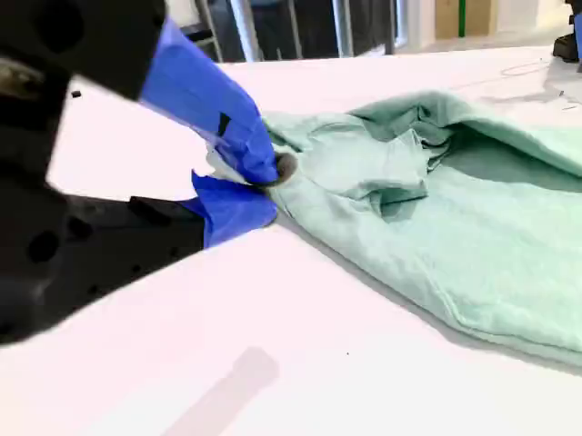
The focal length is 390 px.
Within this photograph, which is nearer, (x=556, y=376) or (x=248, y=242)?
(x=556, y=376)

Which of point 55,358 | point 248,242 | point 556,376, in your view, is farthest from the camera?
point 248,242

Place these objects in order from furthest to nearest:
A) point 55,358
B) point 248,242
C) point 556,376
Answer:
point 248,242 > point 55,358 > point 556,376

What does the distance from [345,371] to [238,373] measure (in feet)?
0.14

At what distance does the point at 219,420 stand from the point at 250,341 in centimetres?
3.6

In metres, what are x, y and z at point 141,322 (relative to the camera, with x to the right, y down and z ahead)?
(-0.084, 0.061, 0.196)

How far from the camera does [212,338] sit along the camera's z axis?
17.9 cm

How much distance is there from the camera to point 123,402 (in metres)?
0.16

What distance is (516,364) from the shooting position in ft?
0.48

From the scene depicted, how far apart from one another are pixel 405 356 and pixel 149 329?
12.0 cm

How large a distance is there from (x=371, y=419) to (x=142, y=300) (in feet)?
0.45

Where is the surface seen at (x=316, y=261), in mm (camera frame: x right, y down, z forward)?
(3, 31, 216)

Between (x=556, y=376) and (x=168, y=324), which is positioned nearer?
(x=556, y=376)

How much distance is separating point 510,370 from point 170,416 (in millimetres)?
125

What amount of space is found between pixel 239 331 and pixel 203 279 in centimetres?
5.0

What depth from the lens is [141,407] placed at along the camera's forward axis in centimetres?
15.4

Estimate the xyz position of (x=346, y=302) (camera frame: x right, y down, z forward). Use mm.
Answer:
(17, 48, 185)

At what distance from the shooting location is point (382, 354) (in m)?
0.16

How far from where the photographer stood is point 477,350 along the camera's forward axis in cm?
15.3

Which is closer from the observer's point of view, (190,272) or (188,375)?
(188,375)

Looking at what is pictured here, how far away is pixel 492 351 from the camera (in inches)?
5.95

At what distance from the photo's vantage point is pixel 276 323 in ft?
0.59

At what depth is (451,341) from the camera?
0.517ft
